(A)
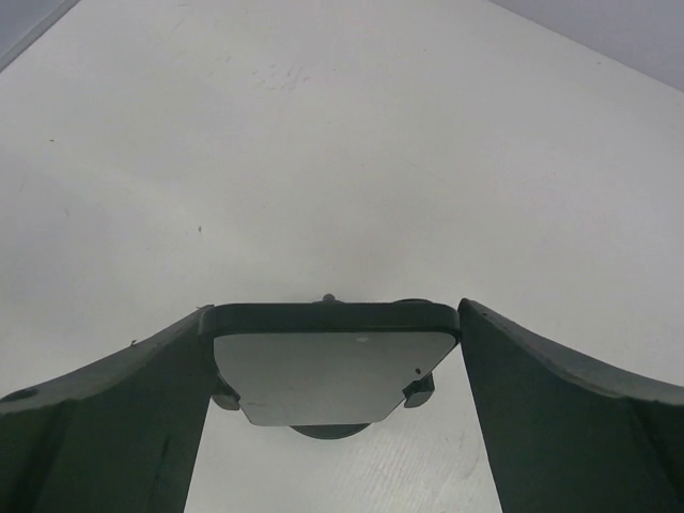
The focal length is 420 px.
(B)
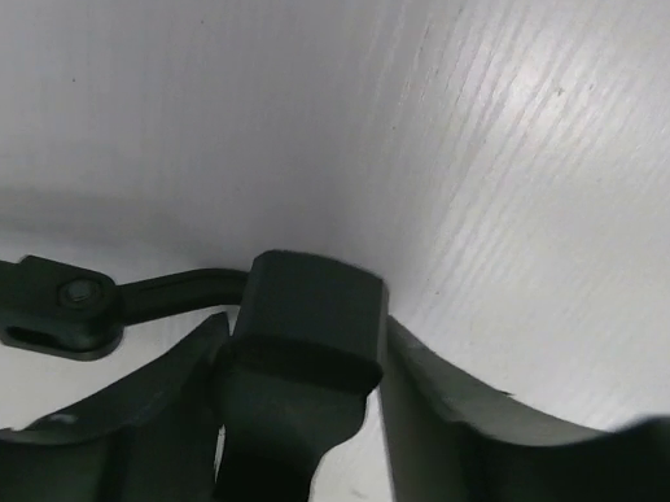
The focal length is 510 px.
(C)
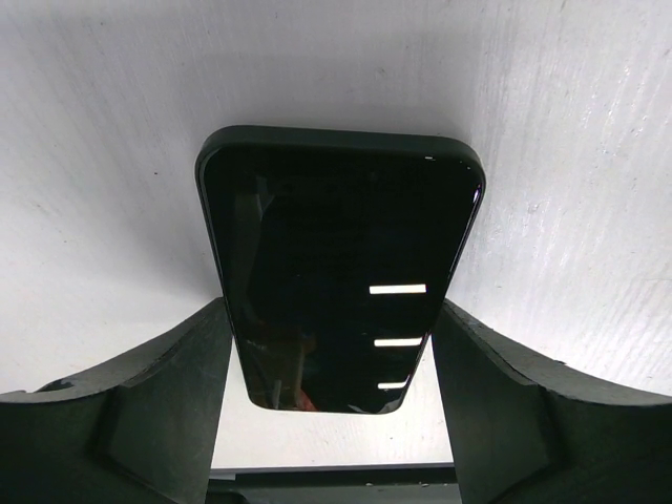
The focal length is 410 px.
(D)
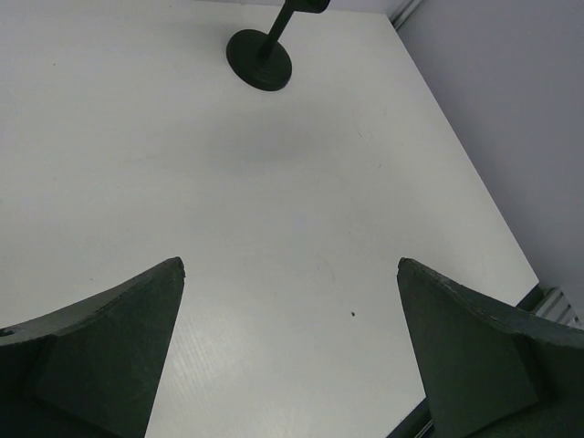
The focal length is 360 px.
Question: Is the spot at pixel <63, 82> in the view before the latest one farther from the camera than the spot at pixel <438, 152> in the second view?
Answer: no

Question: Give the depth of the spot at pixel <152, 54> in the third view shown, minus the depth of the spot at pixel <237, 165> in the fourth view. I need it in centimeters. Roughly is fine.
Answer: -41 centimetres

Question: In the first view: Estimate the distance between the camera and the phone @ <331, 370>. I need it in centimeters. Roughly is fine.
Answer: about 14 centimetres

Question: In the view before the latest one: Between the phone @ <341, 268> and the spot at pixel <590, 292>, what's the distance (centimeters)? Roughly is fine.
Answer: about 8 centimetres

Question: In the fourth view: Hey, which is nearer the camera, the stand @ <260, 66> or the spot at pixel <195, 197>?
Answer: the spot at pixel <195, 197>

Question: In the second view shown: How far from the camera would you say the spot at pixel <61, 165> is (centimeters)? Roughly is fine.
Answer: about 13 centimetres

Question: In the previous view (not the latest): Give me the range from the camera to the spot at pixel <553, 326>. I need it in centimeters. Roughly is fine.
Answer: about 15 centimetres

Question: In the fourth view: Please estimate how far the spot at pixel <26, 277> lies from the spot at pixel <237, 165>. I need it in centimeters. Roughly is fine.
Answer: about 27 centimetres

